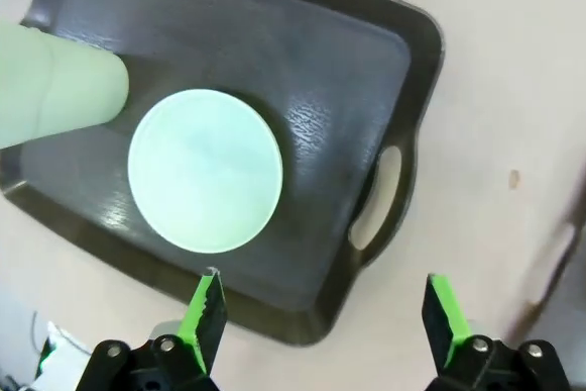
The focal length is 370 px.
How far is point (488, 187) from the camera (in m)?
0.280
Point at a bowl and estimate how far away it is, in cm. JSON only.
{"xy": [206, 170], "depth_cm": 24.5}
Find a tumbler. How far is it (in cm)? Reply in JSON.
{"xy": [52, 97], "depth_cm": 18.2}
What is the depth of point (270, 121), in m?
0.284
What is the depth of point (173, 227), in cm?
25.1
